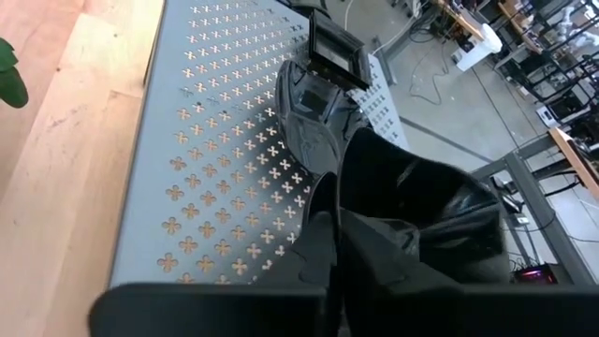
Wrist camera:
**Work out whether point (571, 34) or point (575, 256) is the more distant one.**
I'd go with point (571, 34).

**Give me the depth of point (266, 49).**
Looks like 0.8 ft.

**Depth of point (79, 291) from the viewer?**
Roughly 0.7 ft.

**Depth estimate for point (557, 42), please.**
Roughly 15.2 ft.

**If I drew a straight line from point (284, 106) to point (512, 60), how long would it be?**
About 20.4 ft, straight-line.

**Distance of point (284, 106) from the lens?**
Point (284, 106) sits about 0.6 ft away.

